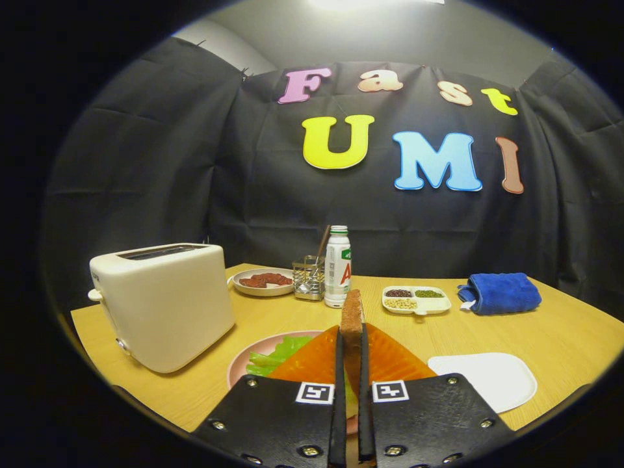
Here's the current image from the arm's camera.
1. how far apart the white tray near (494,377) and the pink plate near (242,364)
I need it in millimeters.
312 millimetres or so.
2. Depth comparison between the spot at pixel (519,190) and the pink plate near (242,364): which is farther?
The spot at pixel (519,190) is more distant.
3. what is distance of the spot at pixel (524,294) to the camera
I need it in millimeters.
I'd estimate 273 millimetres.
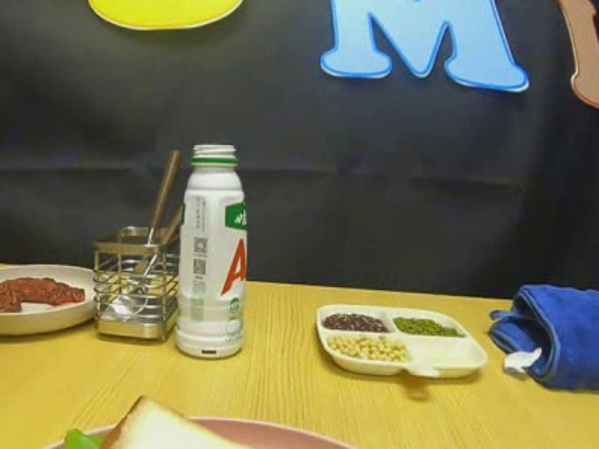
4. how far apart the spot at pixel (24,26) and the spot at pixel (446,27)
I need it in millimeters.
701 millimetres or so.
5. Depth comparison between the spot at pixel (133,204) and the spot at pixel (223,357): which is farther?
The spot at pixel (133,204) is more distant.
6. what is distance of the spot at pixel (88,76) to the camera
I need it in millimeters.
I'd estimate 719 millimetres.
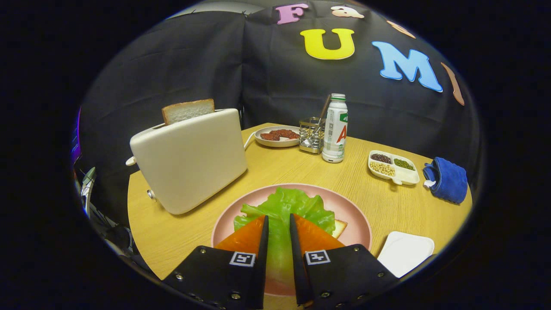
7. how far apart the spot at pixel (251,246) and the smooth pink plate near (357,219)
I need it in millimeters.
161 millimetres or so.
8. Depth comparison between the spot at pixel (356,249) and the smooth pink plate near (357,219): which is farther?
The smooth pink plate near (357,219) is more distant.
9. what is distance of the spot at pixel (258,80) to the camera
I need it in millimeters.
I'd estimate 757 millimetres.
